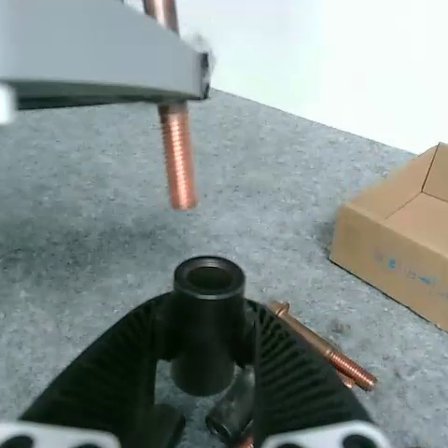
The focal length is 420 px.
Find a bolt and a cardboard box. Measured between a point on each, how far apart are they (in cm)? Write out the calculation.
Bolt: pixel (343, 364), depth ≈ 23.4 cm
Cardboard box: pixel (441, 275), depth ≈ 24.4 cm
Offset in the image plane ≈ 7.6 cm
Depth offset = 24.4 − 23.4 = 1.0 cm
Total distance = √(offset in the image plane² + depth offset²) = √(7.6² + 1.0²) = 7.7 cm
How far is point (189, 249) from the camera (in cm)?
32.2
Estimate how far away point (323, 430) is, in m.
0.076
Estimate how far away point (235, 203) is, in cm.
37.4
